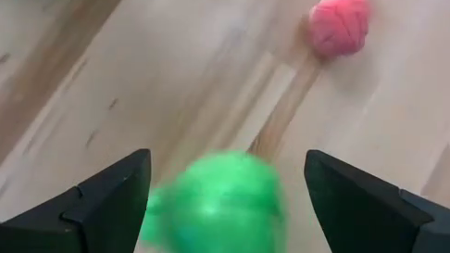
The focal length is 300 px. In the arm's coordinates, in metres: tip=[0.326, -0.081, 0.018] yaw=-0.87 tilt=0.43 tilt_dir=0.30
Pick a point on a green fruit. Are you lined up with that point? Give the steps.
Green fruit: pixel (219, 213)
Where the gripper would land: (223, 159)
Gap right in the picture: about -0.006 m
Gap up in the picture: about -0.018 m
Picture right, in the arm's axes = (cos(yaw), sin(yaw)) = (cos(-0.87), sin(-0.87)) = (0.645, -0.764)
Picture up, in the arm's axes = (-sin(yaw), cos(yaw)) = (0.764, 0.645)
Move = gap right * picture right + gap up * picture up = -0.006 * (0.645, -0.764) + (-0.018) * (0.764, 0.645) = (-0.018, -0.007) m
Goal = tip + move = (0.326, -0.081) + (-0.018, -0.007) = (0.308, -0.088) m
Length of the move = sqrt((-0.018)^2 + (-0.007)^2) = 0.019 m
Lined up (within 0.02 m)? 0.019 < 0.02, so yes
